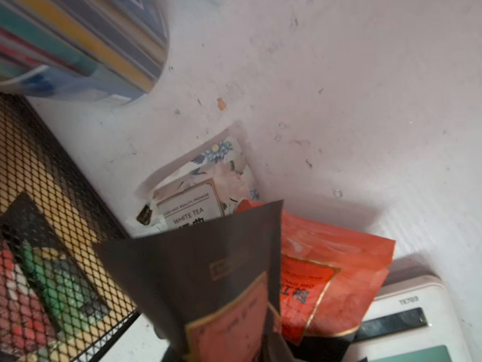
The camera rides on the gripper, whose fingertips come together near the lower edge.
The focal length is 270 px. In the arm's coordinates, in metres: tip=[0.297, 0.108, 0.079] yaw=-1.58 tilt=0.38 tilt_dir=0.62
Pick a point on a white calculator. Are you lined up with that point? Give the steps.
White calculator: at (417, 352)
Going straight down, the gripper lands at: (262, 267)
Offset right in the picture ≈ 0.080 m
Offset up in the picture ≈ -0.028 m
Picture right, in the arm's axes = (cos(yaw), sin(yaw)) = (cos(-1.58), sin(-1.58)) = (-0.009, -1.000)
Picture up, in the arm's axes = (-sin(yaw), cos(yaw)) = (1.000, -0.009)
Move = offset right × picture right + offset up × picture up = 0.080 × (-0.009, -1.000) + (-0.028) × (1.000, -0.009) = (-0.029, -0.080) m
Target = tip + move = (0.297, 0.108) + (-0.029, -0.080) = (0.268, 0.028) m
Length of the move = √((-0.029)² + (-0.080)²) = 0.085 m
Lined up (within 0.02 m)? 0.085 ≥ 0.02, so no
